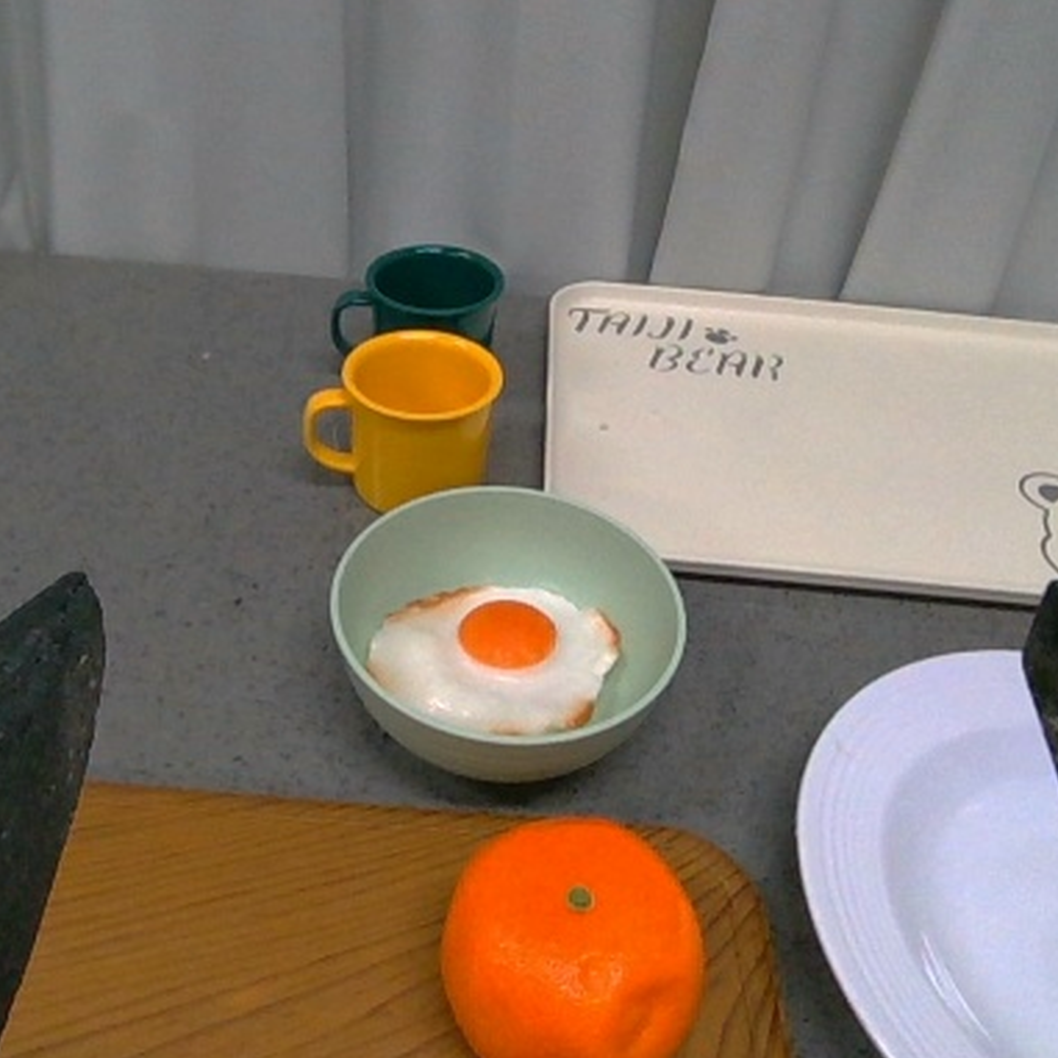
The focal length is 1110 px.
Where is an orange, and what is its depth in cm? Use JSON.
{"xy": [573, 945], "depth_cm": 29.7}
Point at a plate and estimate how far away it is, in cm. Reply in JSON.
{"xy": [956, 898], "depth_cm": 38.2}
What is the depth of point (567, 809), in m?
0.412
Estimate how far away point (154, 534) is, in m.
0.528
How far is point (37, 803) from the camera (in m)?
0.086
